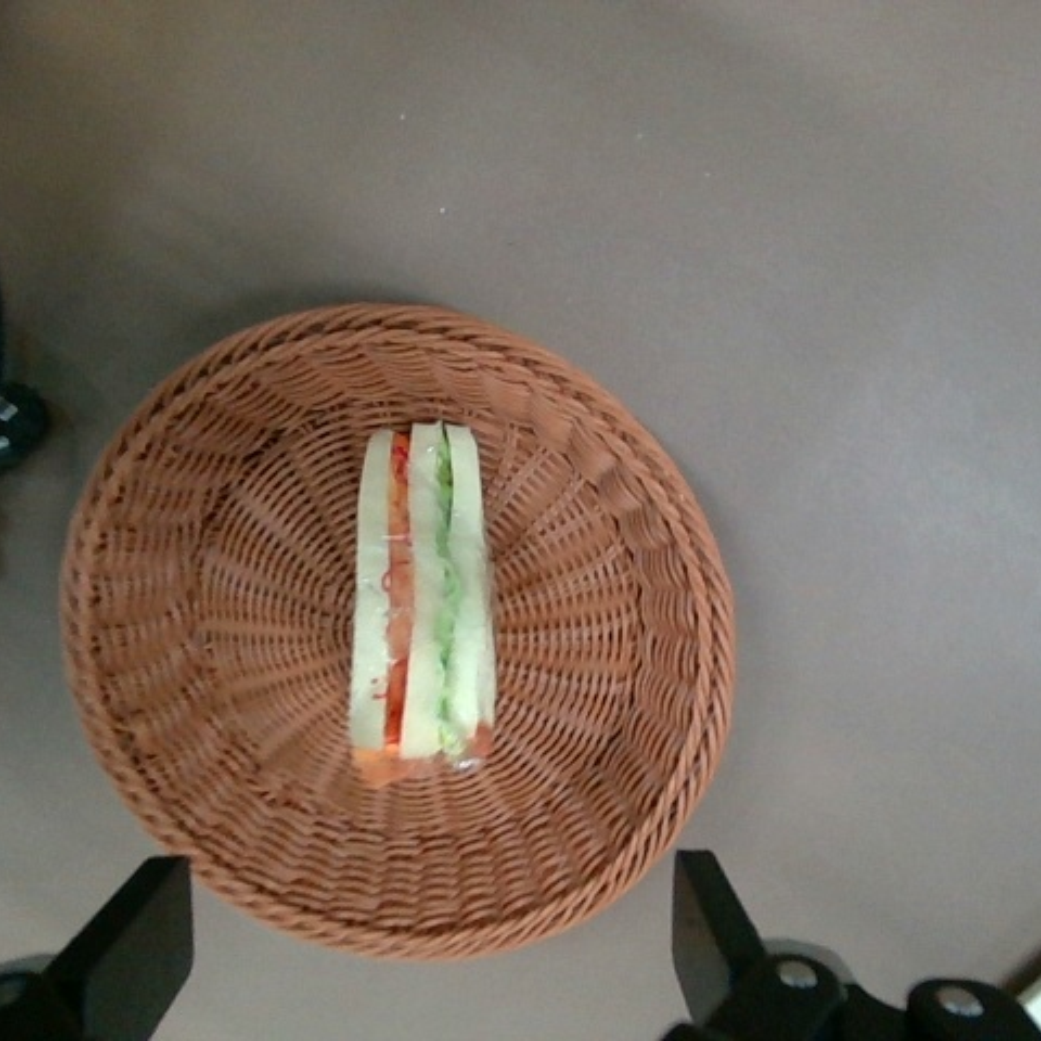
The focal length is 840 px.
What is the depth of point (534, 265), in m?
0.373
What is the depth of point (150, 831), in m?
0.385
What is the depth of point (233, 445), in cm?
38.0
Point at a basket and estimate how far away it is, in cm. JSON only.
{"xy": [178, 651], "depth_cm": 40.4}
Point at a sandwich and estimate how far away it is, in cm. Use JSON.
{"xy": [423, 603], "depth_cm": 30.9}
